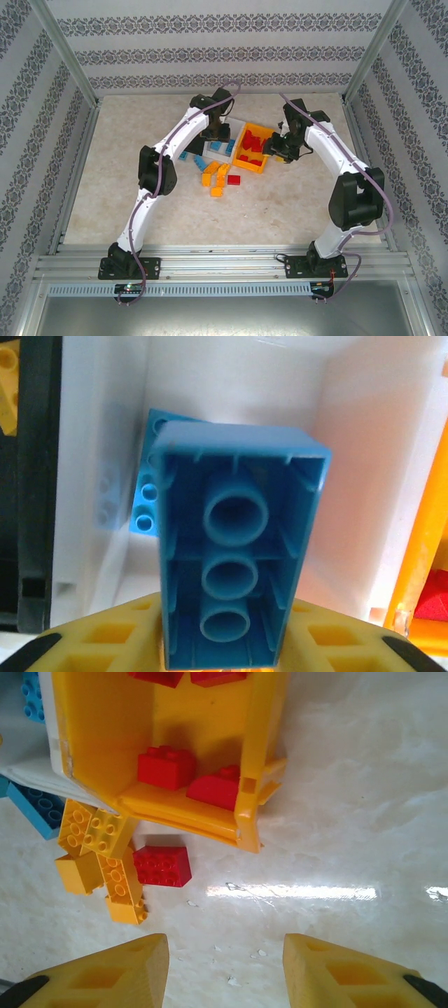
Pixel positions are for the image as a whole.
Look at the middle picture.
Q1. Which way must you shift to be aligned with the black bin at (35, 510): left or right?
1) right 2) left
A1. 2

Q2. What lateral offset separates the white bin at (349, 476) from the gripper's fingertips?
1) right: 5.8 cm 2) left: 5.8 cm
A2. 1

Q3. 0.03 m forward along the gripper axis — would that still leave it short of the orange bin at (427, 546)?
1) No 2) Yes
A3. 1

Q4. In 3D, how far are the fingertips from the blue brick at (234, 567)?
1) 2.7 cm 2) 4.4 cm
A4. 1

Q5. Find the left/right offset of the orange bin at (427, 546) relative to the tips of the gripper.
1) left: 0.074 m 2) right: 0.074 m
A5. 2

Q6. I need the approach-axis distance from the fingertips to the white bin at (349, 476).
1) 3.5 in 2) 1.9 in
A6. 2

